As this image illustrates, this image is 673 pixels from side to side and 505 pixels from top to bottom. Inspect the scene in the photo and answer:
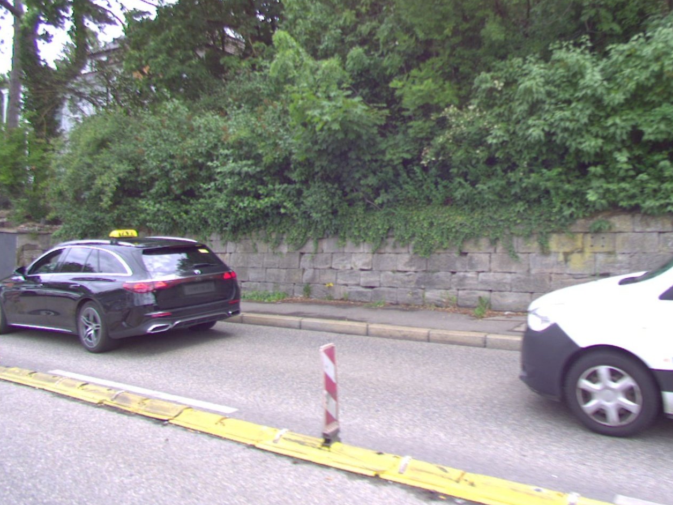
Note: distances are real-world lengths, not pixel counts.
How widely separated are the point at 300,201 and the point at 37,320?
185 inches

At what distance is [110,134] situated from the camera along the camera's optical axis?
1352cm

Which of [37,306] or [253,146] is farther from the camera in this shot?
[253,146]

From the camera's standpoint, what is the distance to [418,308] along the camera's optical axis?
8.91 meters

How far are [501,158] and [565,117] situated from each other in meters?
1.46

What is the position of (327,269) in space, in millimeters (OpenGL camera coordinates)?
(-163, -322, -10271)

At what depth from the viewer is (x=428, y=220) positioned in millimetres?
8917

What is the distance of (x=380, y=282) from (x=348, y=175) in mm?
1996

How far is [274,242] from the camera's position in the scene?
11.1 m

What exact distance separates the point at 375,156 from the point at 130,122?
7.69 m

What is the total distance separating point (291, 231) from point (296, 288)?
112 centimetres

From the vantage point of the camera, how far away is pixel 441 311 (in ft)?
27.5

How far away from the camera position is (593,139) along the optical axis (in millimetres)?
6941

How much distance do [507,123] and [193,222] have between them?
745 centimetres

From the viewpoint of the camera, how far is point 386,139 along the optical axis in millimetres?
9543

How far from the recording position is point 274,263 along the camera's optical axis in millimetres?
11118

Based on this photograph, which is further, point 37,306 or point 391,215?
point 391,215

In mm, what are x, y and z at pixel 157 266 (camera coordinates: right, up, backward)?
(-2235, -165, -7011)

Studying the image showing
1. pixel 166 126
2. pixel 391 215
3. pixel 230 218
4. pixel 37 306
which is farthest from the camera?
pixel 166 126

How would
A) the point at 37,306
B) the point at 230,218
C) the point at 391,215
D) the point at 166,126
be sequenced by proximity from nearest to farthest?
the point at 37,306 < the point at 391,215 < the point at 230,218 < the point at 166,126

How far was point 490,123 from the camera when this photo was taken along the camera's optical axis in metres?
7.89

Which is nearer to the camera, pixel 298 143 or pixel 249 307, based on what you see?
pixel 249 307

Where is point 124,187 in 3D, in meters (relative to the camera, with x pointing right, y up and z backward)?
(-5.34, 1.60, -14.14)
